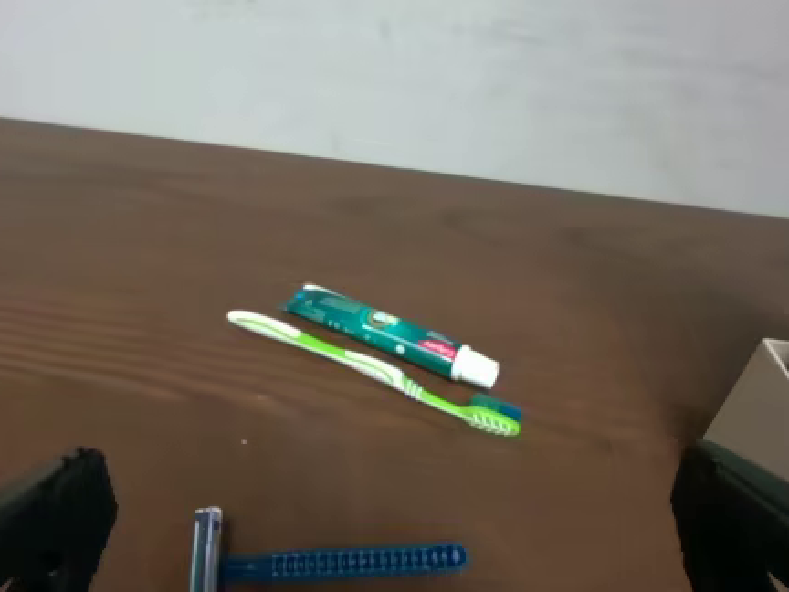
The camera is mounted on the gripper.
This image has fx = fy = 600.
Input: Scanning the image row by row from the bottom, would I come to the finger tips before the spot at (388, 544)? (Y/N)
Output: N
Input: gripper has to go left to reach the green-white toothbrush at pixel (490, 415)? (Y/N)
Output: N
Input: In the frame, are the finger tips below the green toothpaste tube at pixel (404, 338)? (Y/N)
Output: Y
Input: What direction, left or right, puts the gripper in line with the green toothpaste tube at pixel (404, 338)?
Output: Right
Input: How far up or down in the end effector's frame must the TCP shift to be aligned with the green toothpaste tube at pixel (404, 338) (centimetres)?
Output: 12.4 cm down
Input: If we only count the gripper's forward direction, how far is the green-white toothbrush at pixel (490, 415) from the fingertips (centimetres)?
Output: Approximately 18.3 cm
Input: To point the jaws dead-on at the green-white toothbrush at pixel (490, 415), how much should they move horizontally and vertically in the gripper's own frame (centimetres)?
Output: 6.1 cm right, 14.4 cm down
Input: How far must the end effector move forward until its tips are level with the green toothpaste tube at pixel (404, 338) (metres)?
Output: Approximately 0.230 m
